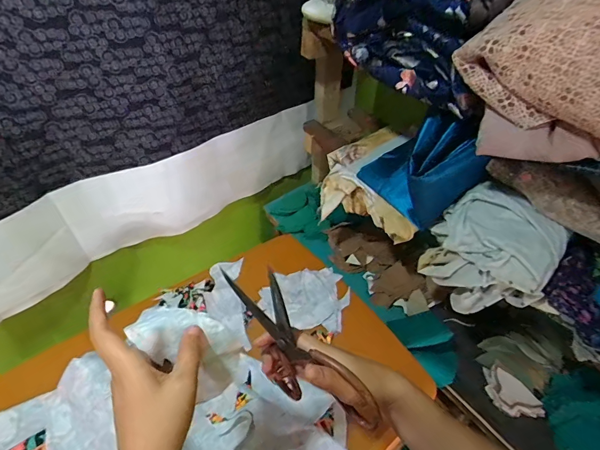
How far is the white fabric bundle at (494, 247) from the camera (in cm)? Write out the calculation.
Edges: (532, 205), (454, 311)
Actual span ≈ 22.8 cm
Apparent span = √((532 - 454)² + (311 - 205)²) = 132 px
Focal length ≈ 370 px
Depth = focal length × actual span / apparent span = 370 × 22.8 / 132 = 63.9 cm
